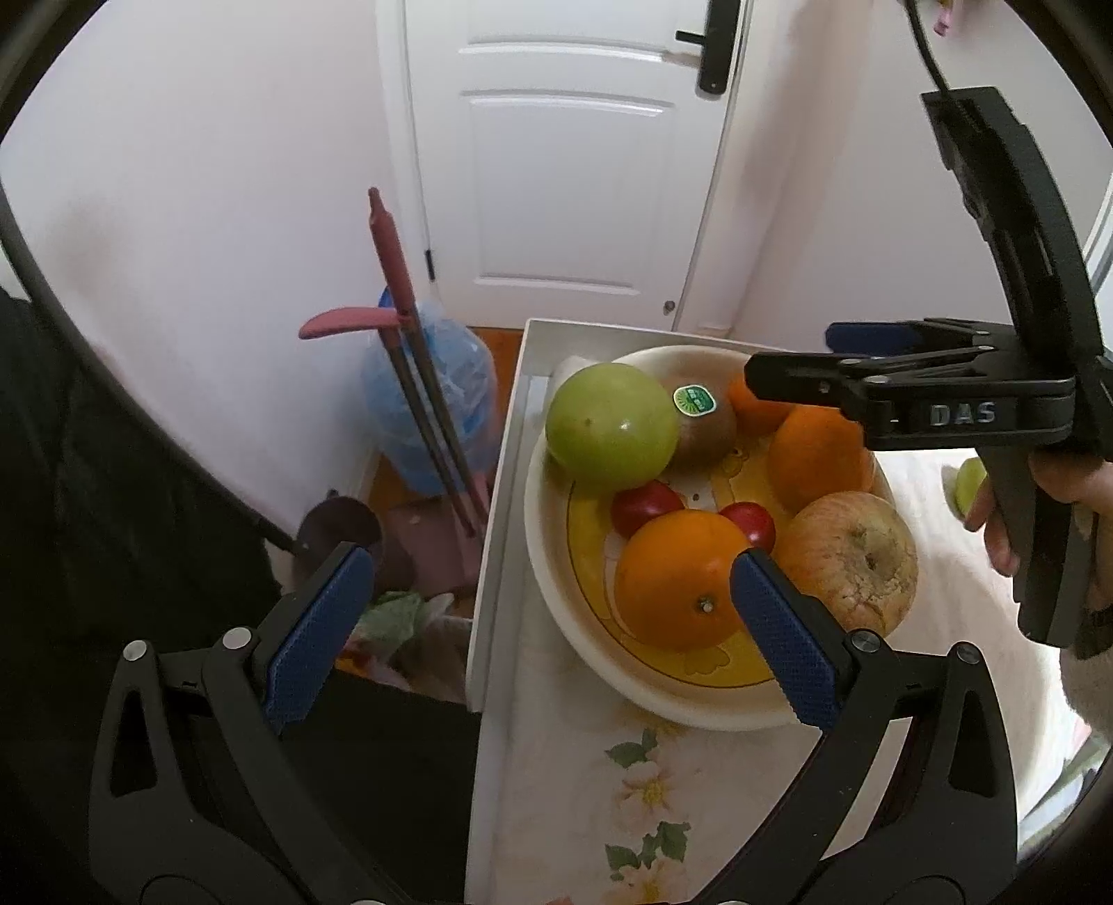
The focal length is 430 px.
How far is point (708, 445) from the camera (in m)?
0.192
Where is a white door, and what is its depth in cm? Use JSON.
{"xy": [577, 161], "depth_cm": 88.2}
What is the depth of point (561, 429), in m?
0.155
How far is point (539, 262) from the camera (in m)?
1.139
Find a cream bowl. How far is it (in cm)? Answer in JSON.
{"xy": [549, 557], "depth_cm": 15.8}
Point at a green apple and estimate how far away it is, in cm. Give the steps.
Pixel: (611, 427)
Edges: (572, 375), (652, 479)
Span in pixels = √((652 - 572)² + (479 - 375)²) = 131 px
Physical span ≈ 5.0 cm
Depth = focal length × physical span / span in pixels = 430 × 5.0 / 131 = 16.4 cm
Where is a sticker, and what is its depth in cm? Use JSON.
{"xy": [695, 400], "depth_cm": 19.4}
